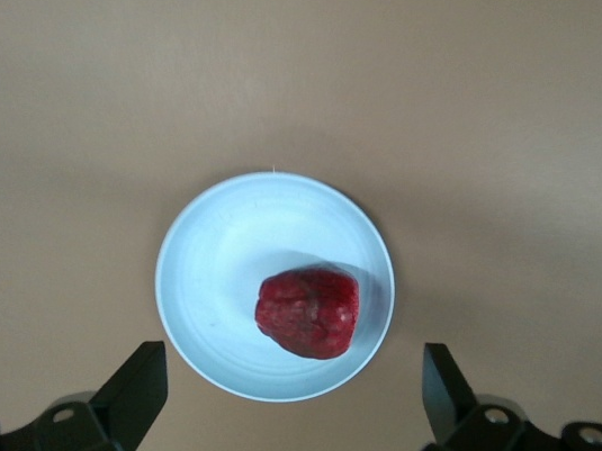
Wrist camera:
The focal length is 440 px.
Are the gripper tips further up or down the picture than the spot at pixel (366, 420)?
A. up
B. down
A
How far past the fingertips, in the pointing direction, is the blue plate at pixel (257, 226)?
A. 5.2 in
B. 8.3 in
B
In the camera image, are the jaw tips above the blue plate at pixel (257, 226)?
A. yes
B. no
B
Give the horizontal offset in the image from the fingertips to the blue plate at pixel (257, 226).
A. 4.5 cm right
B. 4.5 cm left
B
